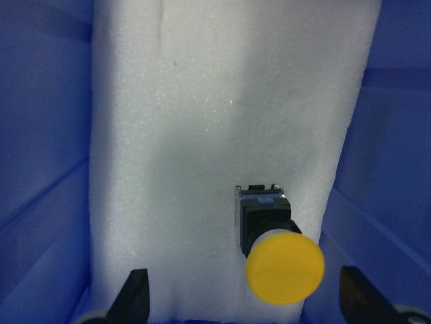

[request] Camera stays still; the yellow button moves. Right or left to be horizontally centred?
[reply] Left
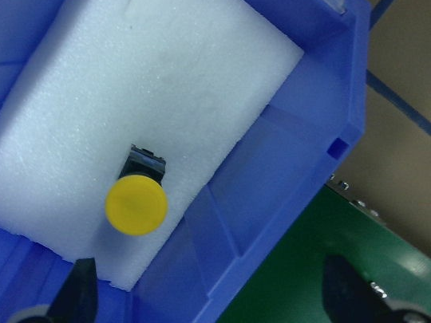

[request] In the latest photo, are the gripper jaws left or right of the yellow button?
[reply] Right
